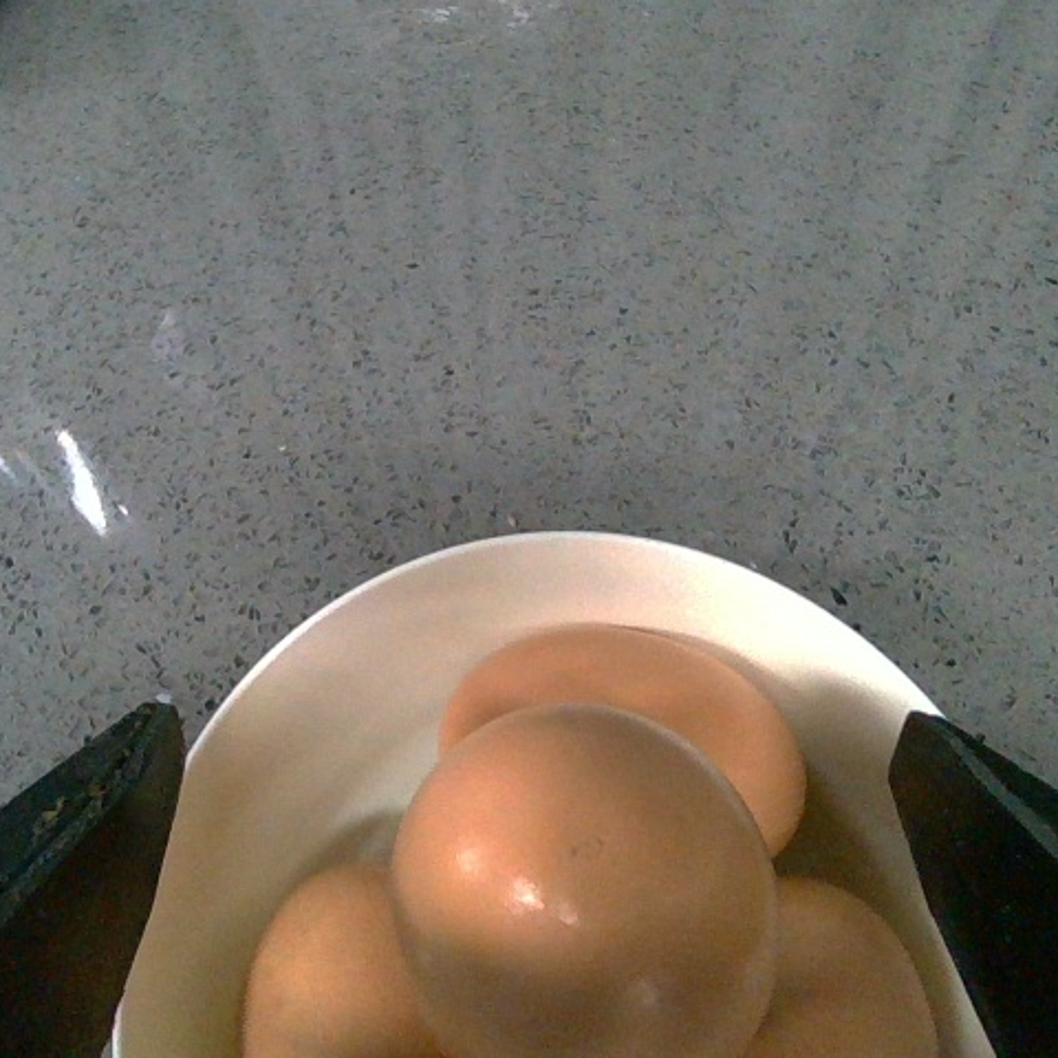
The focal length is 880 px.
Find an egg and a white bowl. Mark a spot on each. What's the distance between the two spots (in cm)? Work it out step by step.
Egg: pixel (587, 876), depth ≈ 8.0 cm
White bowl: pixel (316, 750), depth ≈ 13.9 cm
Gap across the image ≈ 3.4 cm
Depth gap = 13.9 - 8.0 = 5.9 cm
Total distance = sqrt(gap across the image^2 + depth gap^2) = sqrt(3.4^2 + 5.9^2) = 6.8 cm
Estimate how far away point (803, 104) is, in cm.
27.6
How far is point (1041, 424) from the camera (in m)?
0.200
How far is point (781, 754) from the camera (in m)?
0.122
